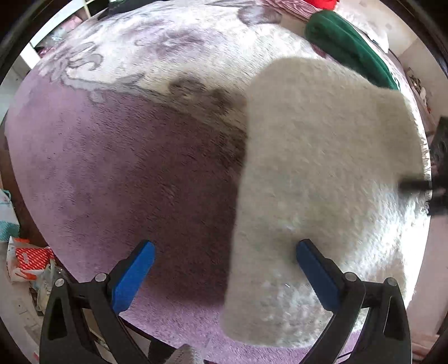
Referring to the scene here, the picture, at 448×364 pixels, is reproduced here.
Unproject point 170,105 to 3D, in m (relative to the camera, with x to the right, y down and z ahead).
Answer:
(-0.059, -0.094, 0.166)

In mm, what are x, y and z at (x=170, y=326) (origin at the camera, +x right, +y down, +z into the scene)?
(-54, 139, 126)

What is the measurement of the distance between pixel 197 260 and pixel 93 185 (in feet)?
0.43

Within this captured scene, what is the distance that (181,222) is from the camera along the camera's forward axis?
15.0cm

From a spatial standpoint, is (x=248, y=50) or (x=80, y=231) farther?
(x=248, y=50)

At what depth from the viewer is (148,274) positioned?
0.14 meters

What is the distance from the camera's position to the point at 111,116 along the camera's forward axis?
0.15m

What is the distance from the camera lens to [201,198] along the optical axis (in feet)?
0.52

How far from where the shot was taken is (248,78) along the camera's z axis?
186mm

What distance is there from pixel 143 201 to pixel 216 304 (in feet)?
0.40

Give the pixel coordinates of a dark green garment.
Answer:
(349, 47)

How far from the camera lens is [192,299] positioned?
0.452 ft

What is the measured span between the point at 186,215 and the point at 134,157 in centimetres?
7.9

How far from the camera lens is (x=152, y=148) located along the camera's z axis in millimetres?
157

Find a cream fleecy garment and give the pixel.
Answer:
(322,168)

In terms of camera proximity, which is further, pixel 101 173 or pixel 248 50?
pixel 248 50

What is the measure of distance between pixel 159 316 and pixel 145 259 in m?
0.09

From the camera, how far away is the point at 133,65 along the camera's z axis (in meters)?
0.17
